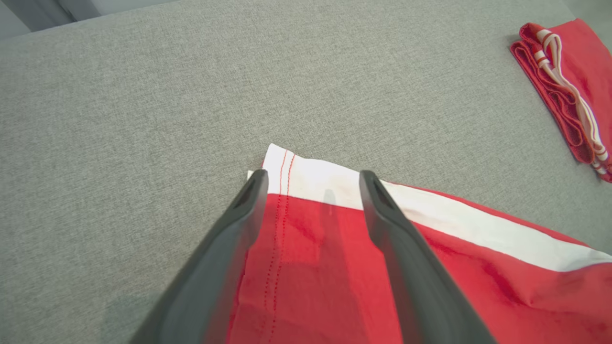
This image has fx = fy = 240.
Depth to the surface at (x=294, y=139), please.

around 16.2 centimeters

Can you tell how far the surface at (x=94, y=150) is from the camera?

around 13.5 centimeters

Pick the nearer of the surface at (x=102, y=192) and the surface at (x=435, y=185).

the surface at (x=102, y=192)

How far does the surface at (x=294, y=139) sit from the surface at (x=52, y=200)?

around 14.5 centimeters

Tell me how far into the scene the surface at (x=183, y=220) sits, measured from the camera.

around 13.4 centimeters

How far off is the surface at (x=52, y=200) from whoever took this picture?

around 12.3 centimeters

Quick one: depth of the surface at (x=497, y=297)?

around 15.5 centimeters

